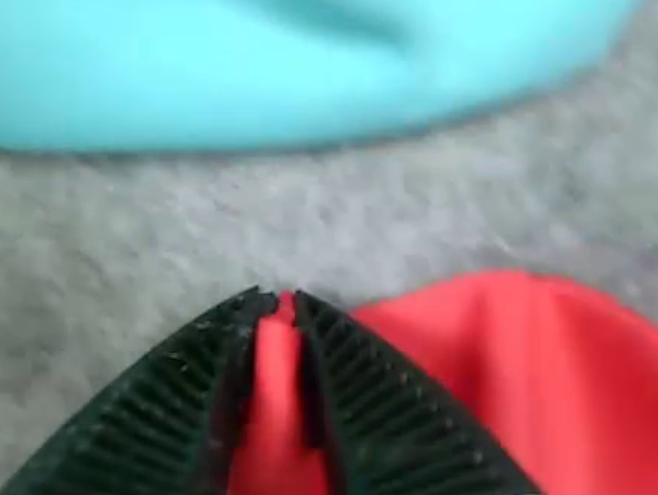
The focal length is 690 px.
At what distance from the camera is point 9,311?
13.0 centimetres

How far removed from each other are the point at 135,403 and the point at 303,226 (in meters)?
0.04

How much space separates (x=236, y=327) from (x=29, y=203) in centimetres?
4.4

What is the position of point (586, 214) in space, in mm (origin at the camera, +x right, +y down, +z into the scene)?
(48, -6, 129)

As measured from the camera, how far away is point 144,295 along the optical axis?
0.13m

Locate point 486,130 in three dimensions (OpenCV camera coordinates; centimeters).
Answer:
(2.8, -2.1, 12.2)

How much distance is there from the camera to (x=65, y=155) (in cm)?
12.1

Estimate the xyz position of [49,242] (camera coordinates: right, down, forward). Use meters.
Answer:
(-0.051, -0.001, 0.126)

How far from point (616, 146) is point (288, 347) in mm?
69

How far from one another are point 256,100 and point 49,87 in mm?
31

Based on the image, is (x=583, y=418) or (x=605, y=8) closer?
(x=605, y=8)

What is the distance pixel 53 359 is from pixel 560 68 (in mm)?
107

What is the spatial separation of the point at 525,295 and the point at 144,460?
2.84 inches

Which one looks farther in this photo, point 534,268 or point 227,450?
point 534,268

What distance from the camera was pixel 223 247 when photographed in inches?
5.02

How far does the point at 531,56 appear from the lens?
10.7cm

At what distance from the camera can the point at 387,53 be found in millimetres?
104

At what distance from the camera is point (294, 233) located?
0.417ft

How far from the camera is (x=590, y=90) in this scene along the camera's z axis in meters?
0.12

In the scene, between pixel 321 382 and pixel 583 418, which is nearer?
pixel 321 382

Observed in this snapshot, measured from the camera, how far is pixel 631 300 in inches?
5.35
